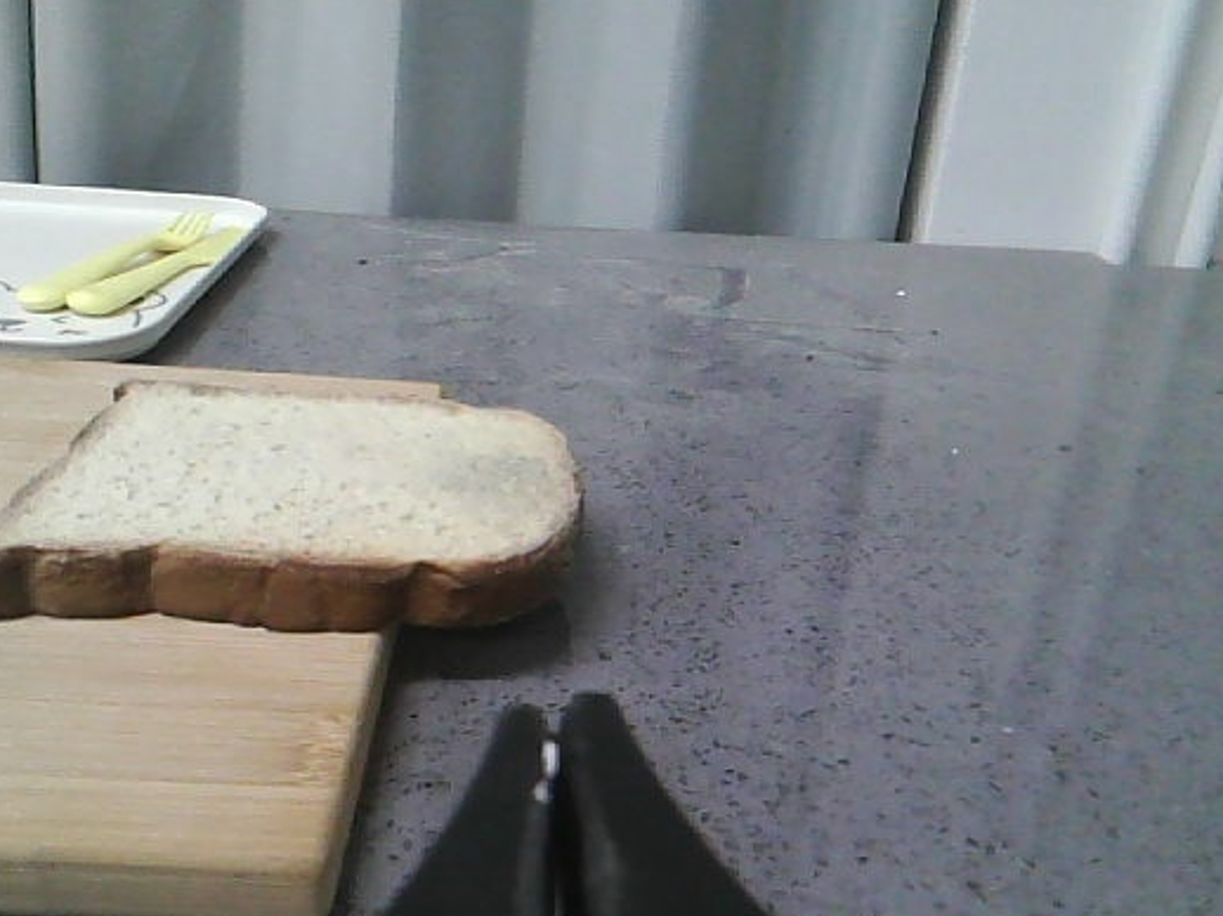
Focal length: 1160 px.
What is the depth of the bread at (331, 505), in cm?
28.4
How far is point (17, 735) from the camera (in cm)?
22.9
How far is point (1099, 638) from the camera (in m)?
0.32
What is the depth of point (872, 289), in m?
0.64
